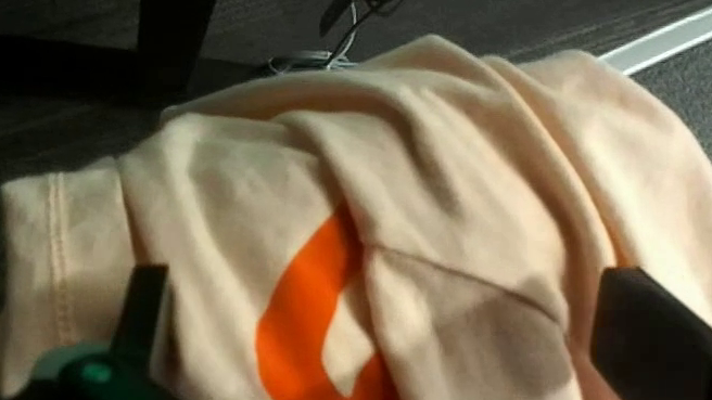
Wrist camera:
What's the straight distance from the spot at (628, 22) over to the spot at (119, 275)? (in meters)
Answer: 1.482
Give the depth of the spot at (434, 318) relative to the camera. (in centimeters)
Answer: 17.4
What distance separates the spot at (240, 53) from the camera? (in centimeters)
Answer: 127.2
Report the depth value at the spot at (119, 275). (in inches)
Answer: 6.5
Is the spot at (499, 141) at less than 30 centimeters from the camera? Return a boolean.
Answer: true
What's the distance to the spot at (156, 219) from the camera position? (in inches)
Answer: 6.6
